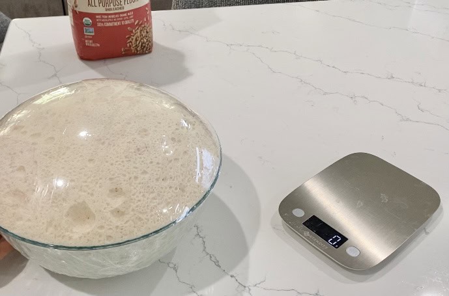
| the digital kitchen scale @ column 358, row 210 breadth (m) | 0.147 |
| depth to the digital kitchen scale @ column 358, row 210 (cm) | 93.2 |
